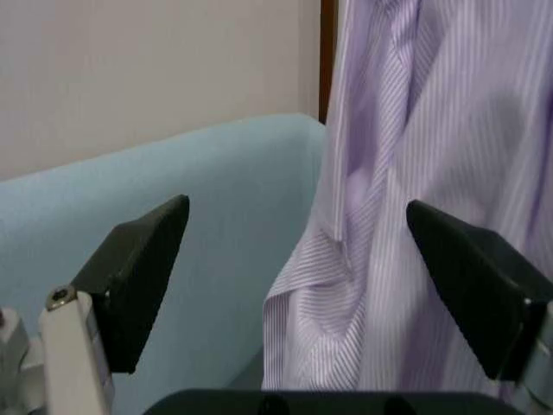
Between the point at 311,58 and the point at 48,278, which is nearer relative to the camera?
the point at 48,278

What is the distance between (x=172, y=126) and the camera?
0.51 metres

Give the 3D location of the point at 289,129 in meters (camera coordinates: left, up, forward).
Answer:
(-0.035, 0.138, 0.648)

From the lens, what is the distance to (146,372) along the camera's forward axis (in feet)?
1.45

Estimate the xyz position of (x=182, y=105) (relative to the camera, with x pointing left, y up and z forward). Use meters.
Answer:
(0.167, 0.142, 0.514)

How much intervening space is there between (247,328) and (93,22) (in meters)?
0.49

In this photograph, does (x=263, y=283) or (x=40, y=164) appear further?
(x=263, y=283)

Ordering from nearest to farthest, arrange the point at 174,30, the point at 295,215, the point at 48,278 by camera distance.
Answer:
1. the point at 48,278
2. the point at 174,30
3. the point at 295,215

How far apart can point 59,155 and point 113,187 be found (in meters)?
0.08

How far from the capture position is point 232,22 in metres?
0.56

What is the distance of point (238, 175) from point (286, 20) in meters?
0.33

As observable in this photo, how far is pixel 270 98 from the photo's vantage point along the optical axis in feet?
2.23

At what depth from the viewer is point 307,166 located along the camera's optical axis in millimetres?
671

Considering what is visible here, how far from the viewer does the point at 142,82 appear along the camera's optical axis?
0.46 m

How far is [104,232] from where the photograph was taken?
0.38 metres

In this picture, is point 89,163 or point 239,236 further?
point 239,236

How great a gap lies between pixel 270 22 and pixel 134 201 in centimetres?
43.1

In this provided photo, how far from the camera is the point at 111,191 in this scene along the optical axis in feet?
1.27

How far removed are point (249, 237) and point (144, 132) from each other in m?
0.24

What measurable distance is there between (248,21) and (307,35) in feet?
0.63

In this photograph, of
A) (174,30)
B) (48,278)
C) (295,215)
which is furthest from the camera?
(295,215)

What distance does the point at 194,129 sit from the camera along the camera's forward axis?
1.776 feet

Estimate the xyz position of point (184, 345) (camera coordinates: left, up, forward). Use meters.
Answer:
(0.156, -0.179, 0.489)
